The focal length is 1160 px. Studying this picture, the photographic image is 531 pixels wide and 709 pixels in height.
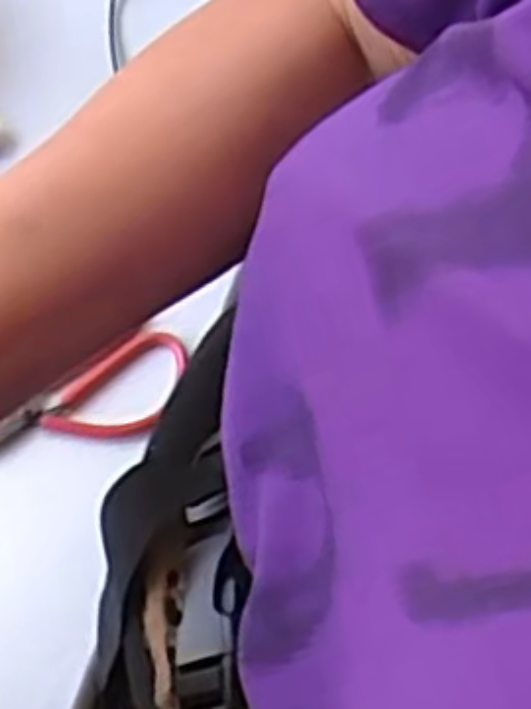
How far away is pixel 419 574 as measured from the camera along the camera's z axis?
0.275 meters

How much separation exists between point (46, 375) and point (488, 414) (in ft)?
0.512

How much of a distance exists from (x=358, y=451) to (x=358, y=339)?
0.091ft

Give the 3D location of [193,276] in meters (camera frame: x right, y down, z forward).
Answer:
(-0.024, -0.026, 0.384)

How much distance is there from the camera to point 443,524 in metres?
0.268

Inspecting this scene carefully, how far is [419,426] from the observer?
10.75 inches

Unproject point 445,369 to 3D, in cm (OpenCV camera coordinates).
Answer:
(4.0, 0.3, 26.4)

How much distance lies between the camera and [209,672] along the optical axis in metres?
0.350

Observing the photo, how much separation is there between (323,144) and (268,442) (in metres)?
0.087

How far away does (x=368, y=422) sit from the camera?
0.288 metres

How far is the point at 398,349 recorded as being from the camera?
0.909ft

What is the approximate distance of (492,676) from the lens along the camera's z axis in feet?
0.829

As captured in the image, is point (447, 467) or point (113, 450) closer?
point (447, 467)

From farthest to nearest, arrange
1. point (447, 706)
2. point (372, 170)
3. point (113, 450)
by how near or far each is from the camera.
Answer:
point (113, 450) > point (372, 170) > point (447, 706)

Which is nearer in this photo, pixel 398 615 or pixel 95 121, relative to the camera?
pixel 398 615

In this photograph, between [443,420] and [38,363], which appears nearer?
[443,420]

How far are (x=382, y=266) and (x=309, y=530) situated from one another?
0.282 feet

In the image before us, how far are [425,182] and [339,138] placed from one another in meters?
0.049

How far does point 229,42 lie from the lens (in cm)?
37.4

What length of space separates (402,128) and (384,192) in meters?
0.024

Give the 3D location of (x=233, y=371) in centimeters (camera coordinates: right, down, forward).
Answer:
(-1.0, 0.5, 35.0)

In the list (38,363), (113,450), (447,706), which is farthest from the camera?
(113,450)

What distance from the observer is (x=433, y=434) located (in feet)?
0.883
